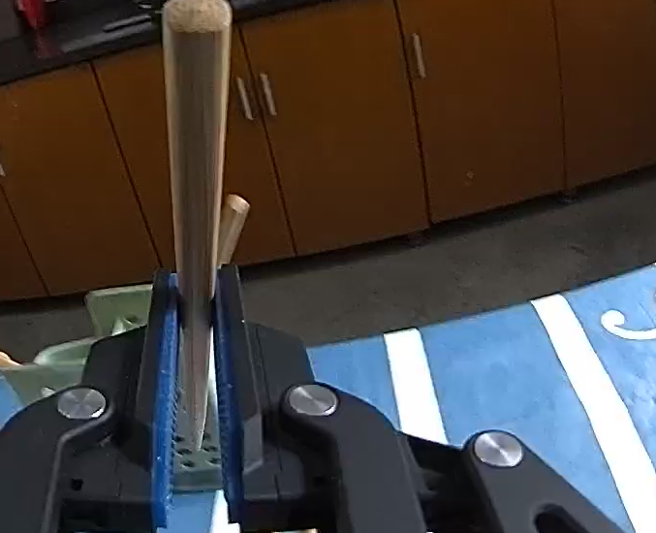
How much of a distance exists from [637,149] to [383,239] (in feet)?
2.739

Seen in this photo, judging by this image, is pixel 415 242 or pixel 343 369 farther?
pixel 415 242

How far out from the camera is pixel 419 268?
1664 millimetres

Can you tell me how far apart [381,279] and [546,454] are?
1271 mm

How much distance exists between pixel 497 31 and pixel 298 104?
54.8 cm

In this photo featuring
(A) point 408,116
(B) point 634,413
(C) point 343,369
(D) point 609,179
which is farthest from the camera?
(D) point 609,179

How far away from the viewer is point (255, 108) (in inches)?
57.37

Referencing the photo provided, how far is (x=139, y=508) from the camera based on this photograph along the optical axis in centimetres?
7.1

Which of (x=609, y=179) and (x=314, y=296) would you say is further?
(x=609, y=179)

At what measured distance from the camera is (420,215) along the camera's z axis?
1.678 meters

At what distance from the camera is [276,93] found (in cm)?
144.0

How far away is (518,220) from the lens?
5.689 feet

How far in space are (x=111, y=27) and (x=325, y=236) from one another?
2.728ft

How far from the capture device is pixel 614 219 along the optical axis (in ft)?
5.311

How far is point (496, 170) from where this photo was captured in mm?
1620

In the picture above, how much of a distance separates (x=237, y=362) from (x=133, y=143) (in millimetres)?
1506

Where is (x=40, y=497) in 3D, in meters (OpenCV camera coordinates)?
(-0.032, 0.030, 0.063)

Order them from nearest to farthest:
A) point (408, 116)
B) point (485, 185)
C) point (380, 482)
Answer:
point (380, 482), point (408, 116), point (485, 185)

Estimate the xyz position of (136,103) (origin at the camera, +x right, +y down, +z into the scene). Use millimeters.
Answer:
(-482, -409, 1417)

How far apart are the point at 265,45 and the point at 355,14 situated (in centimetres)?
23.2

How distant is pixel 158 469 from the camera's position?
7.6cm

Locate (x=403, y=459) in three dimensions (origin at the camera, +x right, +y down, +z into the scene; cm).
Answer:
(1.1, 2.6, 7.7)
